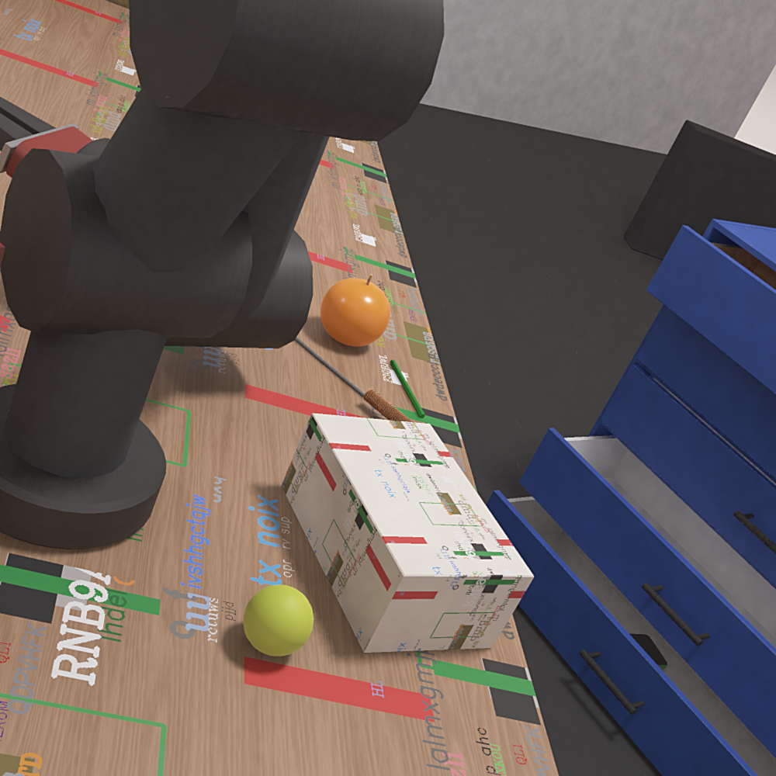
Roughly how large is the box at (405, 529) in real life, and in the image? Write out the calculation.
True size ≈ 17.2 cm
Opposite edges: (350, 417), (465, 648)
Size in the image = √((465 − 350)² + (648 − 417)²) = 258 px
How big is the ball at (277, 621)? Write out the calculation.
True size ≈ 3.9 cm
Opposite edges: (262, 652), (294, 588)
Size in the image = √((294 − 262)² + (652 − 588)²) = 72 px
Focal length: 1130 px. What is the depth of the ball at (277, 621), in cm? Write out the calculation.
Distance = focal length × true size / size in the image = 1130 × 3.9 / 72 = 61.2 cm
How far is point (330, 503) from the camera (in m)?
0.727
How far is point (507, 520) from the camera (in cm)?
186.3
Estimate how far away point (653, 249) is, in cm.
385.5
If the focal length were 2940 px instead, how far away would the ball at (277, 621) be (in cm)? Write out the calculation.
Distance = focal length × true size / size in the image = 2940 × 3.9 / 72 = 159.2 cm
